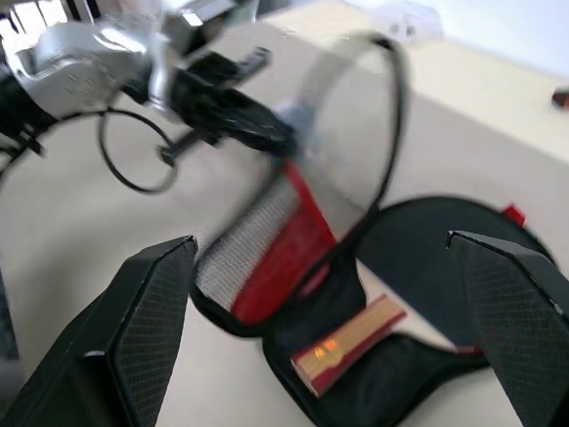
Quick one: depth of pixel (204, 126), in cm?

29.2

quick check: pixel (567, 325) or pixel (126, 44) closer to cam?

pixel (567, 325)

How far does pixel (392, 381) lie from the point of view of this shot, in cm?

28.1

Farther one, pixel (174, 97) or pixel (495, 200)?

pixel (495, 200)

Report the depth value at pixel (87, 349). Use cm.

6.0

